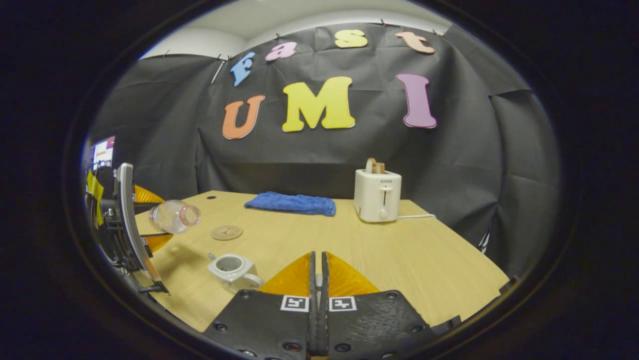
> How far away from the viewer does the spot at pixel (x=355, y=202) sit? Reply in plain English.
The camera is 60.9 centimeters from the spot at pixel (x=355, y=202).
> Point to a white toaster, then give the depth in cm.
(x=377, y=195), 44.2 centimeters
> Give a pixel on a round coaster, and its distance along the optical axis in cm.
(x=226, y=232), 36.9 centimeters
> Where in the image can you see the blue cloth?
(x=292, y=203)
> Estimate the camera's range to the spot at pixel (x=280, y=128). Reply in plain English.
It's about 75.0 centimeters away.
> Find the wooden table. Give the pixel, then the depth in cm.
(x=399, y=250), 29.7 centimeters
